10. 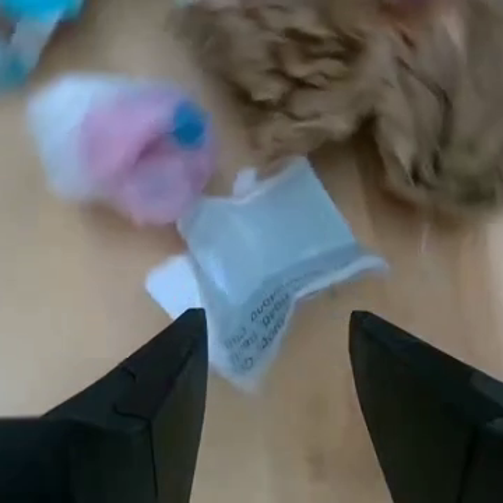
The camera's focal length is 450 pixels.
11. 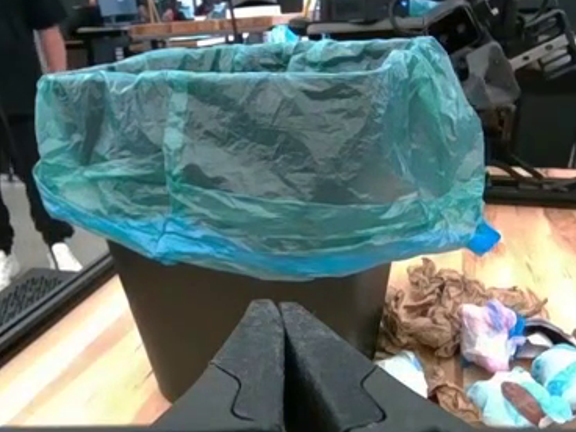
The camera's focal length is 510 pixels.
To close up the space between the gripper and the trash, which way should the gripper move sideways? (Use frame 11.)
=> right
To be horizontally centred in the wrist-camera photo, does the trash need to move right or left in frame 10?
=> right
